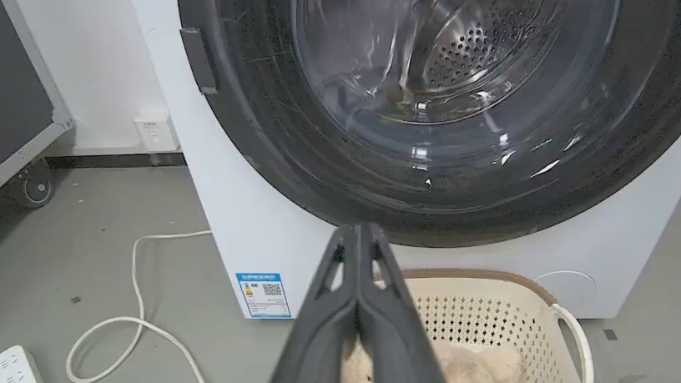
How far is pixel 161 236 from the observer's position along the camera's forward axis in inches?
37.33

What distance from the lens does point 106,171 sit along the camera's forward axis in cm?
123.0

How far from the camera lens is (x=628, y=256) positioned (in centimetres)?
52.5

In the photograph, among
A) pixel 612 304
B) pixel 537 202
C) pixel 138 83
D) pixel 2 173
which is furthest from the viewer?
pixel 138 83

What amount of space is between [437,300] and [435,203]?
0.639ft

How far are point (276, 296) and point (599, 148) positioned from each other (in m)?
0.485

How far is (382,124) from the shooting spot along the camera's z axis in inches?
19.40

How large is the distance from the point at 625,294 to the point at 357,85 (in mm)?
507

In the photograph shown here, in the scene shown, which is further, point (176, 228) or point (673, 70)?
point (176, 228)

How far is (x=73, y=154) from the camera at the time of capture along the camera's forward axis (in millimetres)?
1221

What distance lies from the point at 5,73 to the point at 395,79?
38.00 inches

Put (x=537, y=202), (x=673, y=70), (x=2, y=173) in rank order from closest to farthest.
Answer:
(x=673, y=70)
(x=537, y=202)
(x=2, y=173)

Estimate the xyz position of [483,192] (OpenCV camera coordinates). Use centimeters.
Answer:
(16.0, 0.1, 44.7)

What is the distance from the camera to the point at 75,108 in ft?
3.723

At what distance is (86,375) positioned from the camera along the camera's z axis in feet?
2.203

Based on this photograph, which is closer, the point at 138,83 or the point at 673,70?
the point at 673,70

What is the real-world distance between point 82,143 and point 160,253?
52.7 cm

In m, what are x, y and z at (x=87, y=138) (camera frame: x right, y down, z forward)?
(-0.709, -0.146, 1.190)

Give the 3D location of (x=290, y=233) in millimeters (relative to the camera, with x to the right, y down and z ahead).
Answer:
(-68, 58, 558)

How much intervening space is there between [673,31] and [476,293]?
15.14 inches

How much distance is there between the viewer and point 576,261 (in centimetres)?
53.9

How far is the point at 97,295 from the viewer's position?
823 mm
